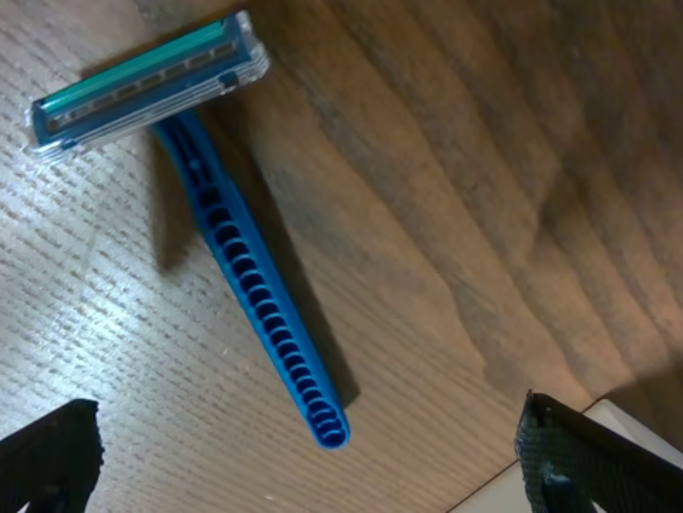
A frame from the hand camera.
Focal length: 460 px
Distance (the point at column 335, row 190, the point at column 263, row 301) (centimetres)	3.2
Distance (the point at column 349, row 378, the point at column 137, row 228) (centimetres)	7.6
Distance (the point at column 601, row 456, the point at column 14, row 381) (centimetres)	13.9
